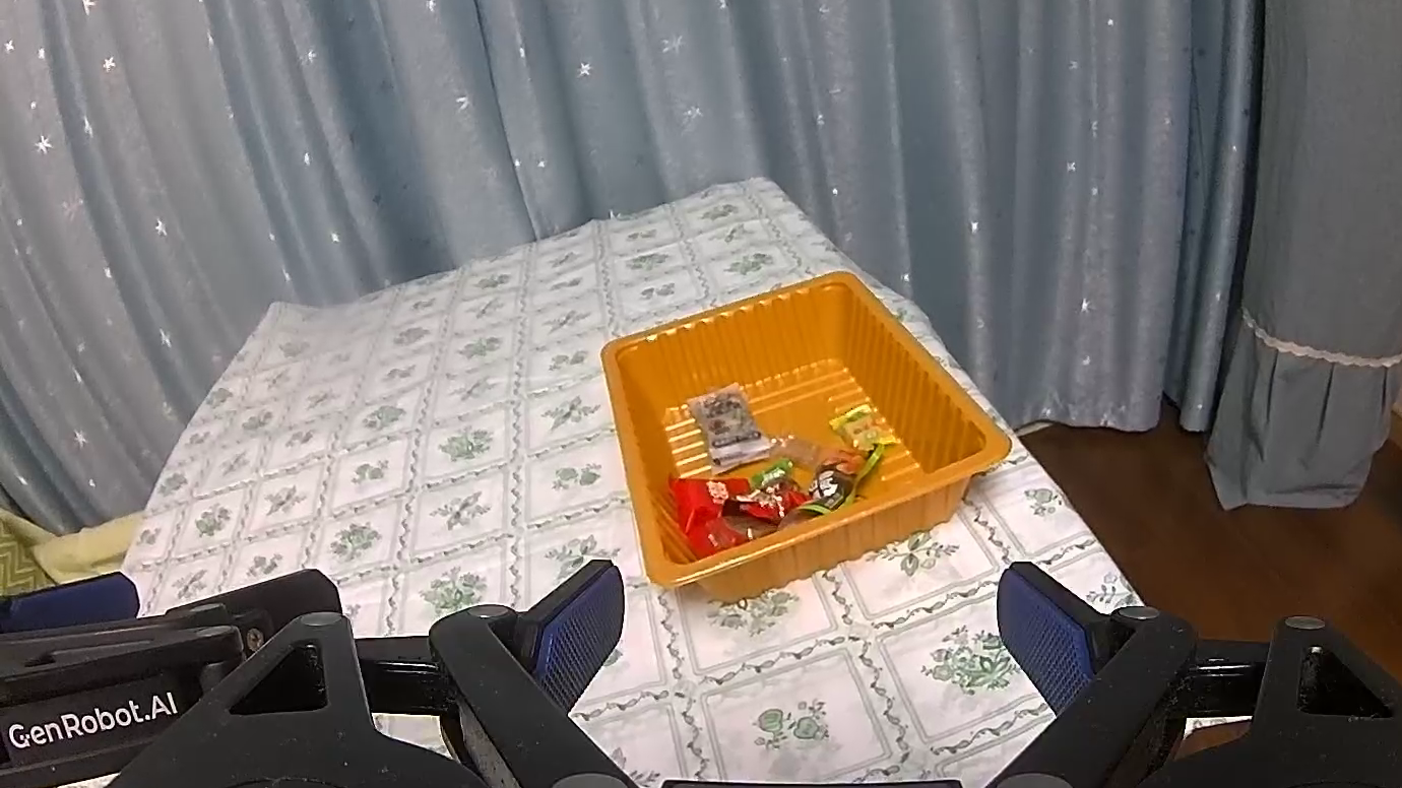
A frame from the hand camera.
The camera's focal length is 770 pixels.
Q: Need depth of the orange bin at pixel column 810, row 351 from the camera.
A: 63.7 cm.
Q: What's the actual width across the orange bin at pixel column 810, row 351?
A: 21.4 cm.
